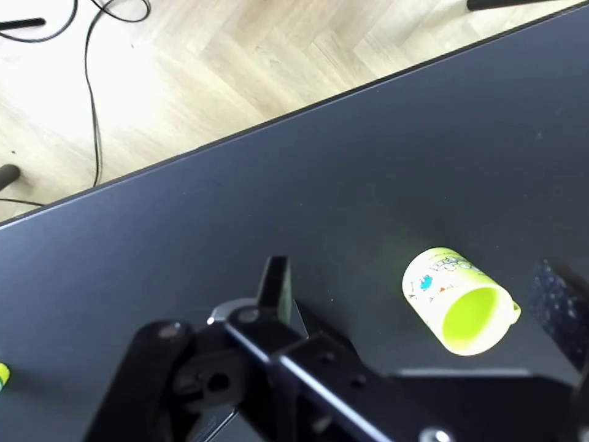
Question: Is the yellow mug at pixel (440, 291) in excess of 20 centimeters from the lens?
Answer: Yes.

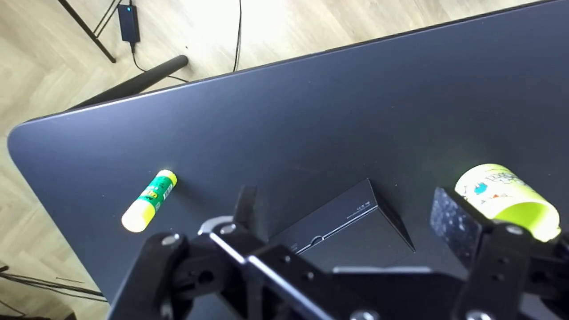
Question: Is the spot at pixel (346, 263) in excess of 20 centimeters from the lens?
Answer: Yes.

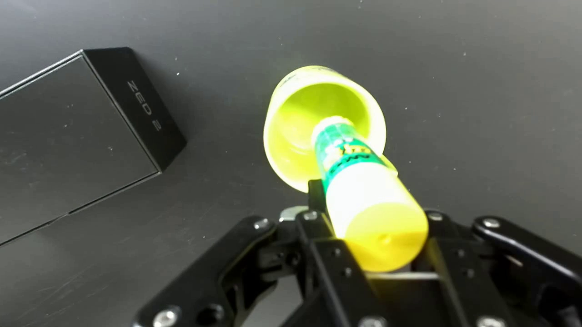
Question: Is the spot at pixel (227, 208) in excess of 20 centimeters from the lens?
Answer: Yes.

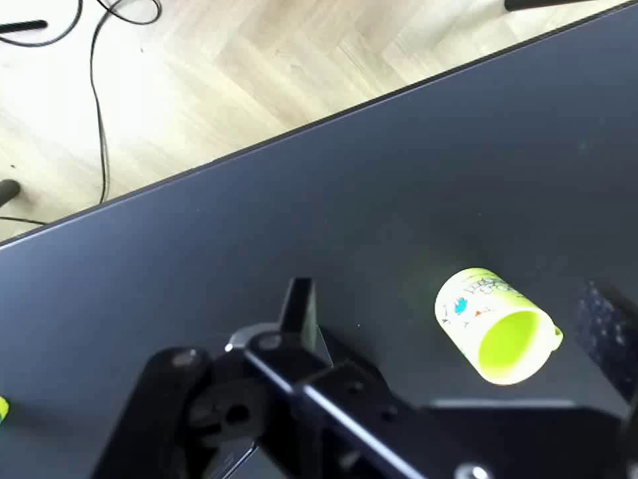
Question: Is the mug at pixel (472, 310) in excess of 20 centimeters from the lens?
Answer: Yes.

